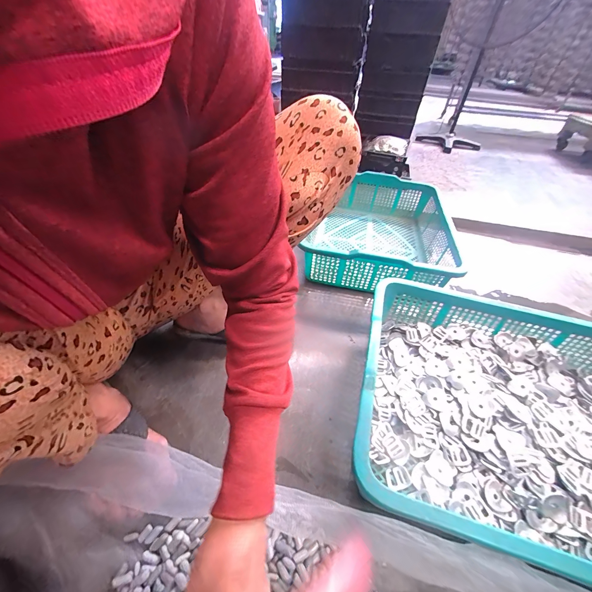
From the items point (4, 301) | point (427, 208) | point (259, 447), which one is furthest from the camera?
point (427, 208)

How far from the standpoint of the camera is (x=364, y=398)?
347mm

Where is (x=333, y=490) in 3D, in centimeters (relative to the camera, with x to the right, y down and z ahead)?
(5.2, 26.7, 37.5)

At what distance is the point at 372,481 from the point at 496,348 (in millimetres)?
371

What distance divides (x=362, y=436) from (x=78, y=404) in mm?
309

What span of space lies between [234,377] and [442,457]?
1.123 ft

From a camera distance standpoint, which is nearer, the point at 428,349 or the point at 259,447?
the point at 259,447

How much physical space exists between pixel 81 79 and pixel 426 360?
0.537 meters

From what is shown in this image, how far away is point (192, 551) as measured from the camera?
1.033 feet

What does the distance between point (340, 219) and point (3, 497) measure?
0.922 m

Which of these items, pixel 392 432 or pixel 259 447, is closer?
pixel 259 447

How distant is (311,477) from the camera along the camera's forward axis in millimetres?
385

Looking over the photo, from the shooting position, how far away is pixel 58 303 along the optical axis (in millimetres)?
157

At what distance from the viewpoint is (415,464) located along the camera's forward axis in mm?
399

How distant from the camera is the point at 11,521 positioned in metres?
0.315

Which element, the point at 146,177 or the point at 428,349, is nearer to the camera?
the point at 146,177

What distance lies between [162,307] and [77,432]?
180 millimetres

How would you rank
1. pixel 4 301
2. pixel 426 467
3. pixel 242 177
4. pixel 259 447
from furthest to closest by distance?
pixel 426 467 → pixel 259 447 → pixel 242 177 → pixel 4 301

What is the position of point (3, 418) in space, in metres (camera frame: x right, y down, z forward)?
(-0.160, 0.067, 0.149)

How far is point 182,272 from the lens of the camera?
14.73 inches

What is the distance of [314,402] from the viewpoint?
0.461 metres

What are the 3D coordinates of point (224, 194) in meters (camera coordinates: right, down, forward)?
(-0.048, -0.068, 0.184)

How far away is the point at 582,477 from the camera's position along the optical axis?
0.367m
